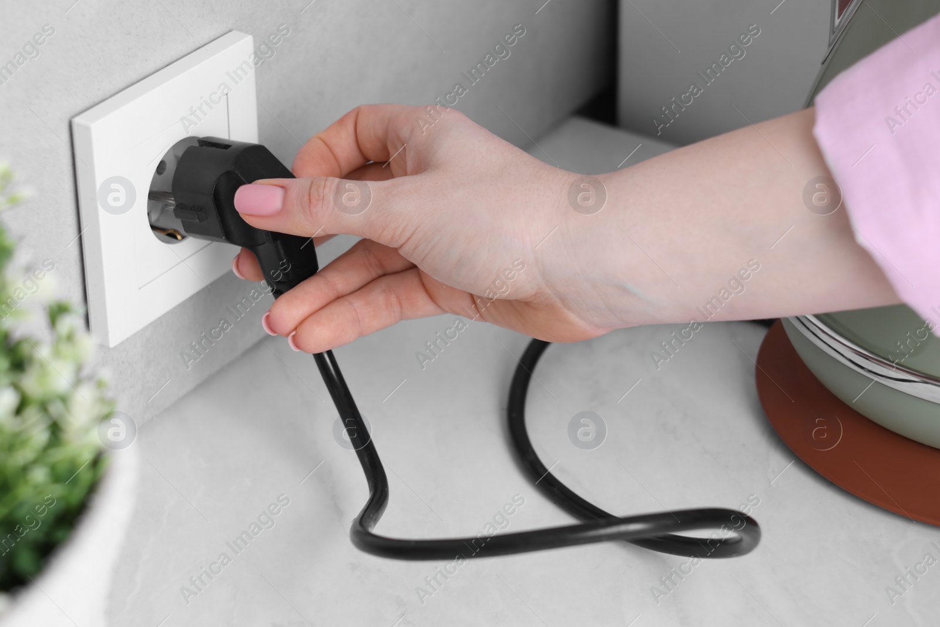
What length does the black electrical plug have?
Approximately 5.9 centimeters
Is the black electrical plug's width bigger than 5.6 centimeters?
No
